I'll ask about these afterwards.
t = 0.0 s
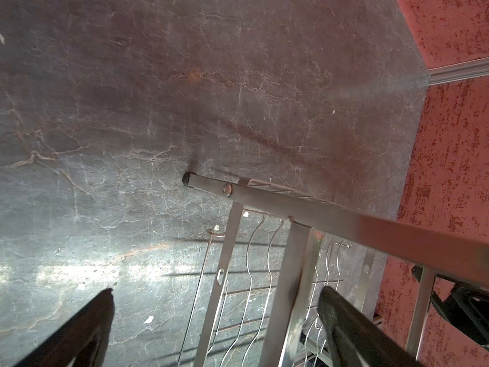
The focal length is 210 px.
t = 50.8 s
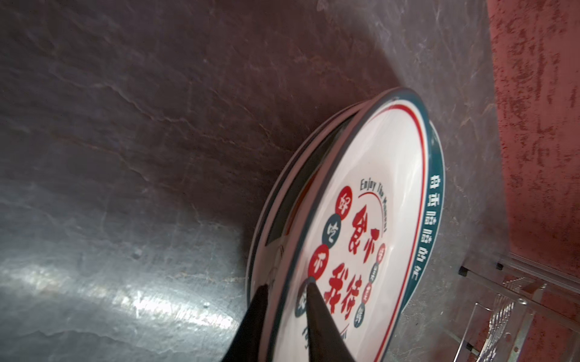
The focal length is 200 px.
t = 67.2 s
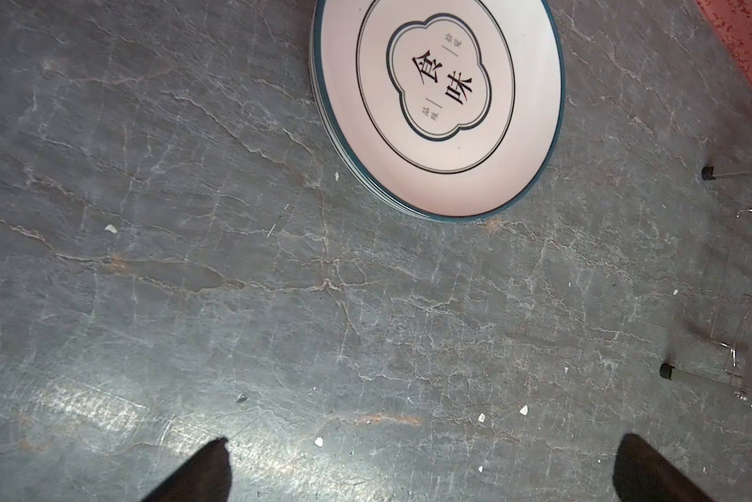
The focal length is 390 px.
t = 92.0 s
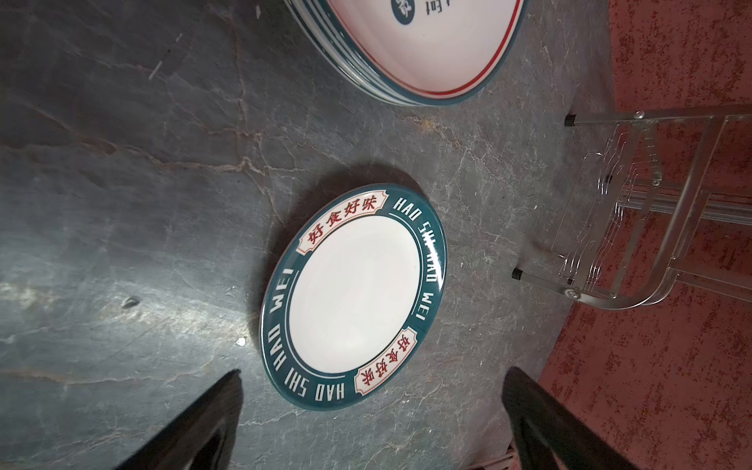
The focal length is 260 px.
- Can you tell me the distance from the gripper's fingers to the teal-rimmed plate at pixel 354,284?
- 12.2 cm
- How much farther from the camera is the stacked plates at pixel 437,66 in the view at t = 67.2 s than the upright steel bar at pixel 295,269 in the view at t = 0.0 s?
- 19.5 cm
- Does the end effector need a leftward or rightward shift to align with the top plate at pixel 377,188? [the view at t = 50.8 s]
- Right
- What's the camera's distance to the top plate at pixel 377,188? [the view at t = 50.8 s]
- 15.4 cm
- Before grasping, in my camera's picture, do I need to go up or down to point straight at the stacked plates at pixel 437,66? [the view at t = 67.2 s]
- Up
